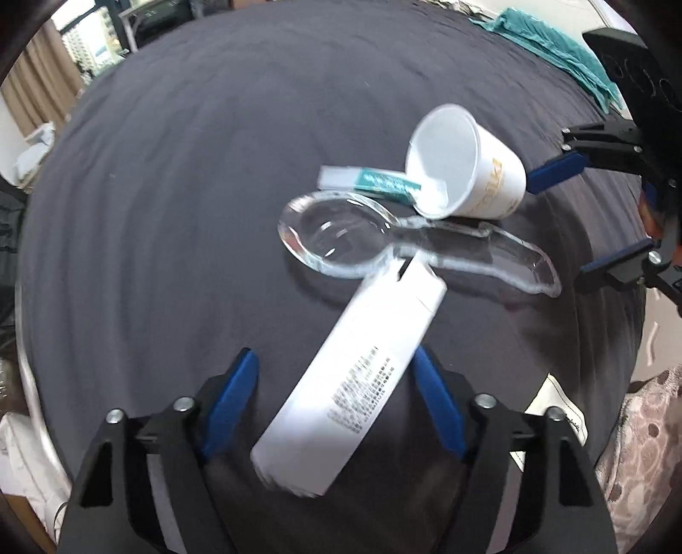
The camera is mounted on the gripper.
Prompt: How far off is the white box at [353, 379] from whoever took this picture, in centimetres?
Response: 10.2 centimetres

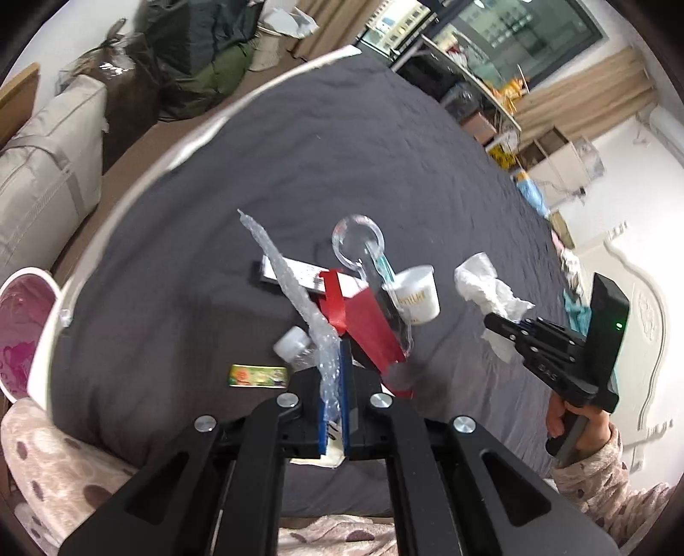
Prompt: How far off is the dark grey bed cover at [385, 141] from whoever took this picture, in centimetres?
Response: 50.9 centimetres

